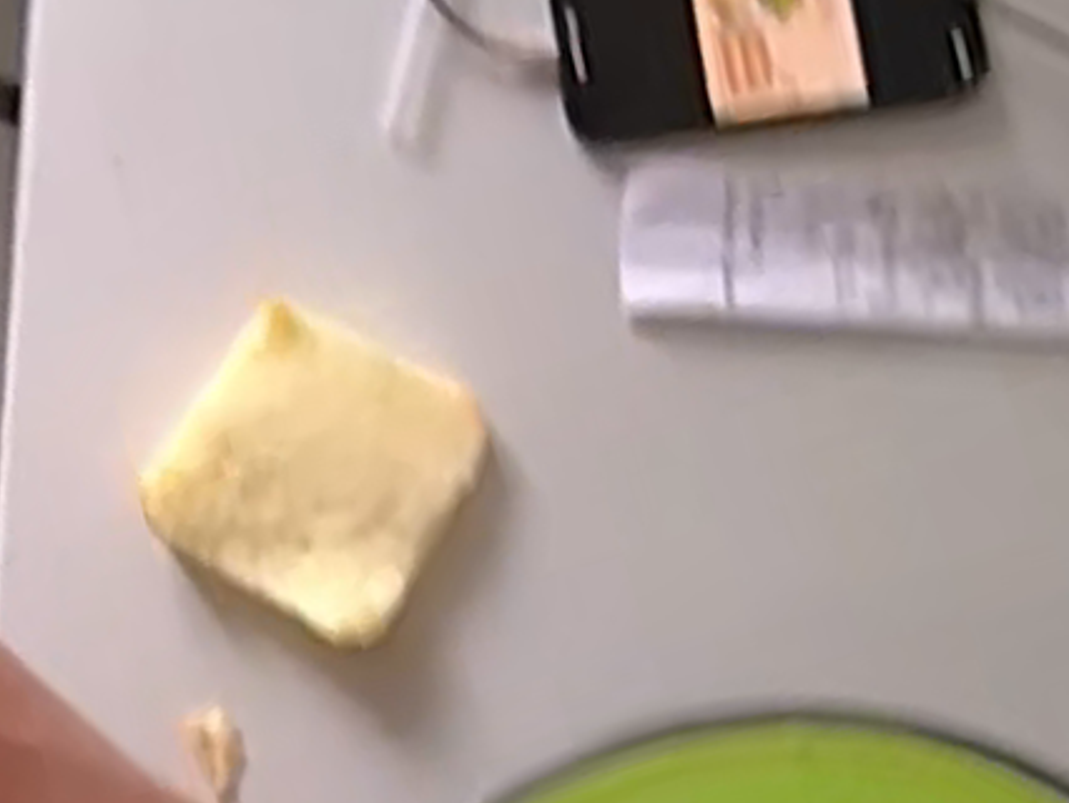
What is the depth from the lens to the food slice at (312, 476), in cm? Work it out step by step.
Edges: (386, 348), (239, 597)
True size across the view ≈ 9.6 cm
Size in the image = √((386 − 239)² + (597 − 348)²) = 289 px
Focal length ≈ 1920 px
Distance from the camera = focal length × true size / size in the image = 1920 × 9.6 / 289 = 63.8 cm
